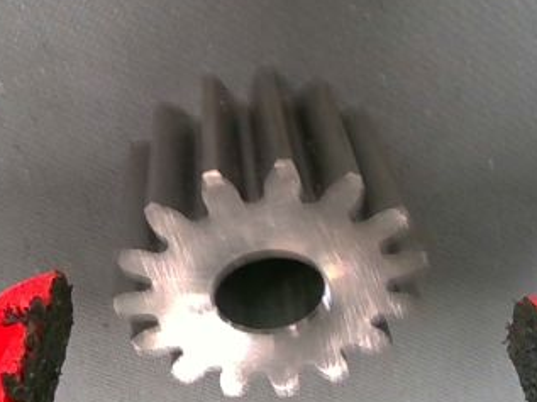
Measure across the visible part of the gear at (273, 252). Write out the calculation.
Real span ~ 4.5 cm
Opposite edges: (237, 393), (318, 85)
Apparent span = sqrt((318 - 237)**2 + (393 - 85)**2) = 318 px
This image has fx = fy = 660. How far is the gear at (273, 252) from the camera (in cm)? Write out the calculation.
Distance from the camera = focal length * real span / apparent span = 660 * 4.5 / 318 = 9.3 cm
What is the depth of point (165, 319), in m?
0.084
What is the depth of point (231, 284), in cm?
8.5
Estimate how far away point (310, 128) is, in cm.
9.3
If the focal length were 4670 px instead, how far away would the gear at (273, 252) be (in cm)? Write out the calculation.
Distance from the camera = focal length * real span / apparent span = 4670 * 4.5 / 318 = 66.1 cm
